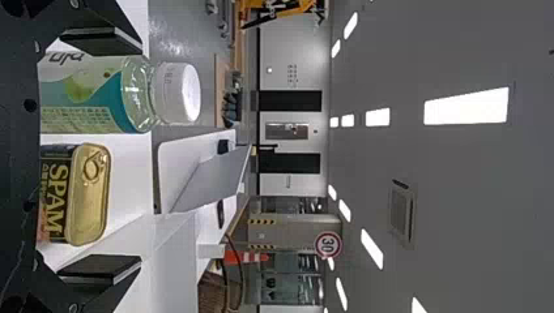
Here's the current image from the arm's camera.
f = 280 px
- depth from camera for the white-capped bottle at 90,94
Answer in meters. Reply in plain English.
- The white-capped bottle at 90,94 is at a depth of 0.18 metres.
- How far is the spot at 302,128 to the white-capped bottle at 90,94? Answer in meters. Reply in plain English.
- The straight-line distance between the spot at 302,128 and the white-capped bottle at 90,94 is 7.76 metres.
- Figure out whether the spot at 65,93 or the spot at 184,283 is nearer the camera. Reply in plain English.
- Comparing the spot at 184,283 with the spot at 65,93, the nearer to the camera is the spot at 65,93.
